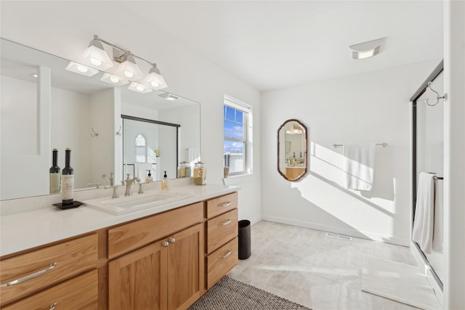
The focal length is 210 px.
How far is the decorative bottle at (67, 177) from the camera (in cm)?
125.5
